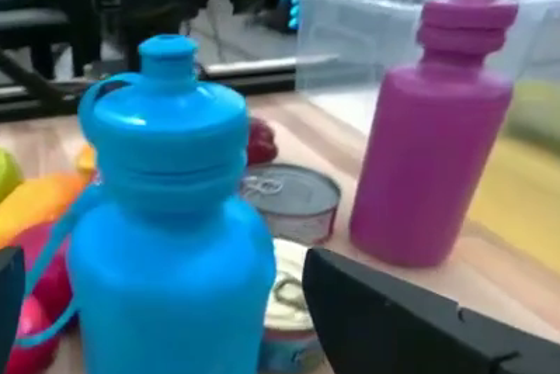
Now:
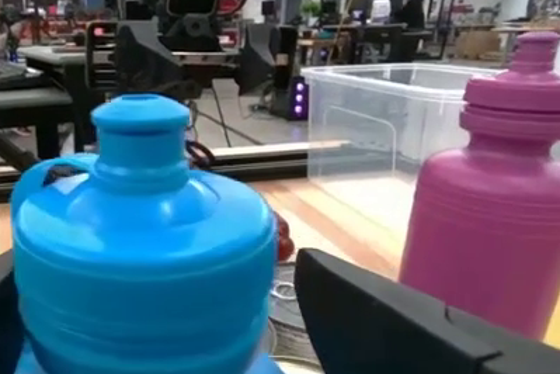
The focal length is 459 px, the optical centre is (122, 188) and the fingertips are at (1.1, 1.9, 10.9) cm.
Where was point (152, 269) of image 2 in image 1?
[175, 132]
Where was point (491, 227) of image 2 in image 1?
[433, 125]
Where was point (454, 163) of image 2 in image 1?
[408, 74]
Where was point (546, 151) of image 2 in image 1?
[480, 62]
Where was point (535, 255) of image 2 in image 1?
[465, 147]
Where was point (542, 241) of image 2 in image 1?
[471, 135]
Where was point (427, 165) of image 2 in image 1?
[388, 76]
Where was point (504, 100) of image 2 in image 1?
[450, 20]
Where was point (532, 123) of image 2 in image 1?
[471, 38]
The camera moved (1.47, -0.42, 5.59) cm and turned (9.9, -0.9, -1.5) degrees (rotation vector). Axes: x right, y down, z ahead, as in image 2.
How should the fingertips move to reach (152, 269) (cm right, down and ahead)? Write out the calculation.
In image 1: (175, 132)
Lens distortion: small
Corrected for the turn = (175, 132) rotated by (-9.9, 0.9, 1.5) degrees = (182, 213)
Disparity in y = 213 − 269 = -56 px
Pixels from centre = 213 − 188 = 25 px
Depth = (focal length × move down − pixels from centre × move ahead) / disparity = (459 × (-0.42) − 25 × 5.59) / (-56) = (-192.78 − 139.75) / (-56) = -332.53 / (-56) = 5.9 cm
Right of the camera = (x − centre x) × depth / focal length = (152 − 122) × 5.9 / 459 = 0.4 cm
Down from the camera = (y − centre y) × depth / focal length = (269 − 188) × 5.9 / 459 = 1.0 cm
Offset = (right, down, depth) − fingertips = (0.4, 1.0, 5.9) − (1.1, 1.9, 10.9) = (-0.7, -0.9, -5.0) cm
If I closed now, would that point be between the fingertips? no
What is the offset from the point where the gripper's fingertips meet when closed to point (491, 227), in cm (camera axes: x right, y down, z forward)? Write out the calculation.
In image 1: (433, 125)
Lens distortion: small
Corrected for the turn = (433, 125) rotated by (-9.9, 0.9, 1.5) degrees = (442, 213)
Disparity in x = 442 − 491 = -49 px
Pixels from centre = 442 − 122 = 320 px
Depth = (focal length × move right − pixels from centre × move ahead) / disparity = (459 × 1.47 − 320 × 5.59) / (-49) = (674.73 − 1788.8) / (-49) = -1114.07 / (-49) = 22.7 cm
Right of the camera ≈ 18.5 cm
Down from the camera ≈ 2.0 cm
Offset = (right, down, depth) − fingertips = (18.5, 2.0, 22.7) − (1.1, 1.9, 10.9) = (17.4, 0.1, 11.8) cm
If I closed now, would that point be between the fingertips? no
